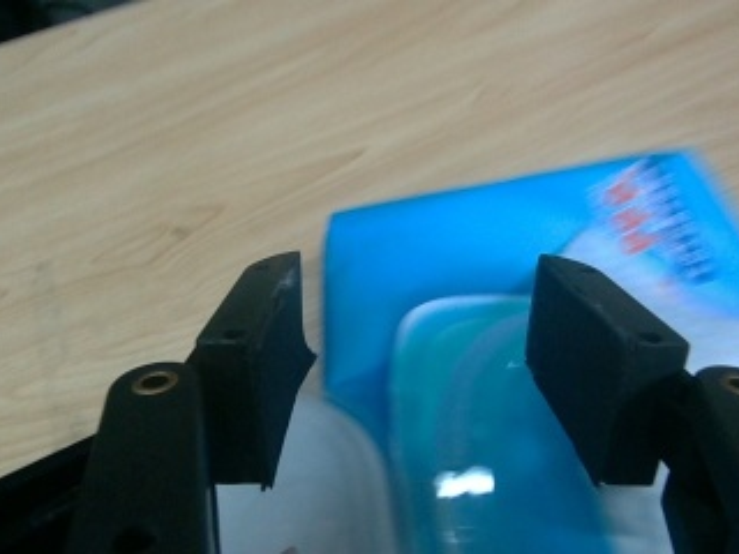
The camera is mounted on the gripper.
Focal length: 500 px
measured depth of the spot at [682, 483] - 68 millimetres
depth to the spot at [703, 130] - 233 millimetres
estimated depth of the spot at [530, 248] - 132 millimetres
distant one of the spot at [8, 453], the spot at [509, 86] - the spot at [509, 86]
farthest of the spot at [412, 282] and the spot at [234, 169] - the spot at [234, 169]
